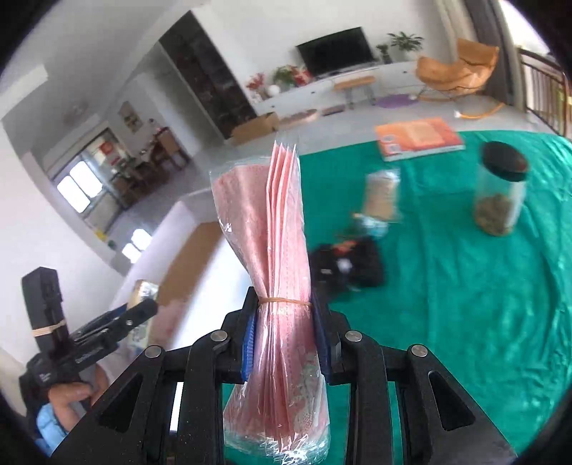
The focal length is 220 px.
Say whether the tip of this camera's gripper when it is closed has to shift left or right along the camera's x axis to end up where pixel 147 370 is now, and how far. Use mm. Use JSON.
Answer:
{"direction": "left", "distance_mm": 49}

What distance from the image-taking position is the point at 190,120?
374.9cm

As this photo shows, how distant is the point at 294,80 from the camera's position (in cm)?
232.6

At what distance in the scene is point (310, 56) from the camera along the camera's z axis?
204.1cm

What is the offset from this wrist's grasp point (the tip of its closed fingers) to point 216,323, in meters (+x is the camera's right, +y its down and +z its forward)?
(-0.102, 0.096, 0.176)

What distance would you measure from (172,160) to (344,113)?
10.447 ft

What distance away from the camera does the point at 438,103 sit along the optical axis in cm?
143.9

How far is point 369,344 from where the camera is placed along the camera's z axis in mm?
72

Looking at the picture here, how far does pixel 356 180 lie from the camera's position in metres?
0.44

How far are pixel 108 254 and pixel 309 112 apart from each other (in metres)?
3.39

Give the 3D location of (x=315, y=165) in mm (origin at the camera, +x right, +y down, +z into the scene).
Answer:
(86, -188, 557)

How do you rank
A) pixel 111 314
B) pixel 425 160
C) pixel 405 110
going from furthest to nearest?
pixel 405 110 → pixel 425 160 → pixel 111 314

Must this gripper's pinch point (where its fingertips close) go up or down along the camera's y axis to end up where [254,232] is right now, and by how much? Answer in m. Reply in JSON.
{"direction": "up", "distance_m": 0.039}

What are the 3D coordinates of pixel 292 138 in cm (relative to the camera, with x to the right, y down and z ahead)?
(10.6, -105.8, 221.7)

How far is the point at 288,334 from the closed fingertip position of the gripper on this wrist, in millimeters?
35

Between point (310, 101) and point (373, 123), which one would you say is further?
point (310, 101)

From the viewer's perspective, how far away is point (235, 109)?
2860mm

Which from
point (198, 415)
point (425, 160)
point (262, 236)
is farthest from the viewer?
point (425, 160)

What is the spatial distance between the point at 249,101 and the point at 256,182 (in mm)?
3184

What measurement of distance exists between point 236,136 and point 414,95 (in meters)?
2.34

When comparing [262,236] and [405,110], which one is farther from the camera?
[405,110]

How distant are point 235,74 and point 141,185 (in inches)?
114.66

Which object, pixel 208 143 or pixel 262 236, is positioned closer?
pixel 262 236

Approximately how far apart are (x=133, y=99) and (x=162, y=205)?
2.63m

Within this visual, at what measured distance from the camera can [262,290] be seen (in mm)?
105

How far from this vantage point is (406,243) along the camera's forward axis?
0.30 m

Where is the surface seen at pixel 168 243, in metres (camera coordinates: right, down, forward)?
(-0.310, 0.018, 0.541)
